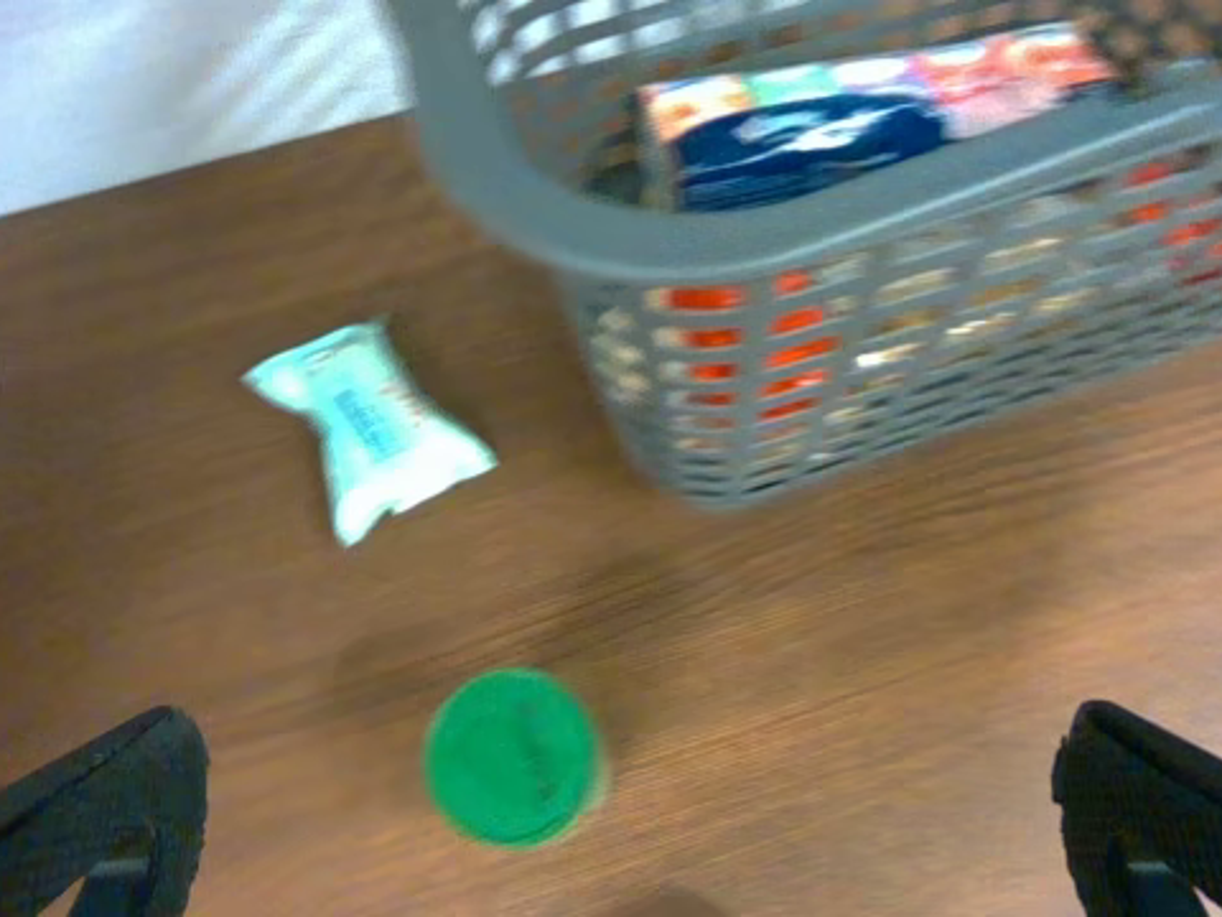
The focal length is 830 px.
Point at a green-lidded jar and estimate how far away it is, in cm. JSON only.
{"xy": [515, 750], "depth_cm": 32.2}
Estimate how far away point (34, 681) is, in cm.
43.0
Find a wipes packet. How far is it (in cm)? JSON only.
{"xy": [395, 449], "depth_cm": 44.5}
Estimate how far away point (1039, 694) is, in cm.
40.1
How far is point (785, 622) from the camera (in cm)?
42.3
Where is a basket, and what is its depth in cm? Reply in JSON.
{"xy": [1006, 268], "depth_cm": 26.3}
